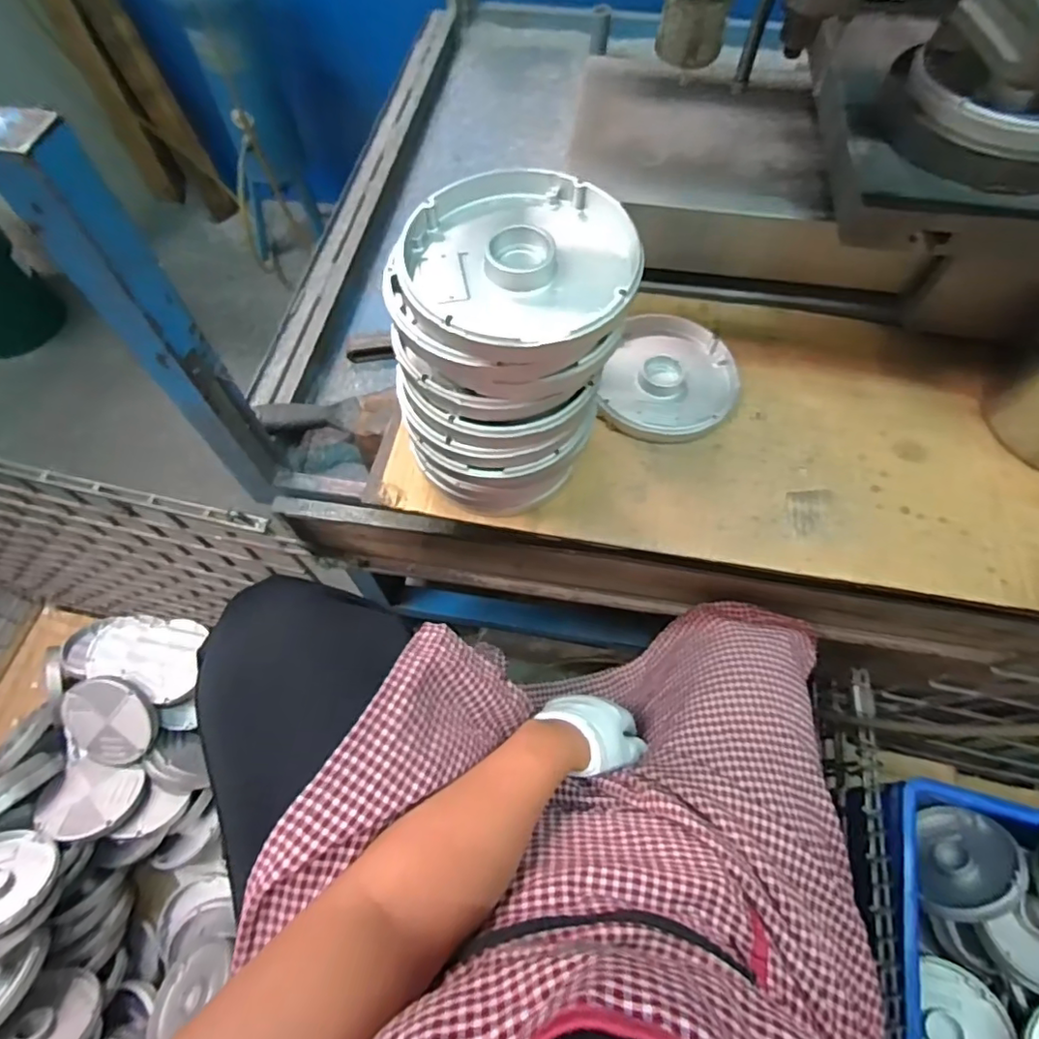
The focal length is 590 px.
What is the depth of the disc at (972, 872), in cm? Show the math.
Edges: (968, 809), (968, 923)
Physical span ≈ 14.5 cm
Span in the image = 923 - 809 = 114 px
Depth = focal length · physical span / span in the image = 590 · 14.5 / 114 = 75.0 cm
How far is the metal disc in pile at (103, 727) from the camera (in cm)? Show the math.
Edges: (60, 720), (158, 720)
Physical span ≈ 15.0 cm
Span in the image = 158 - 60 = 98 px
Depth = focal length · physical span / span in the image = 590 · 15.0 / 98 = 90.3 cm
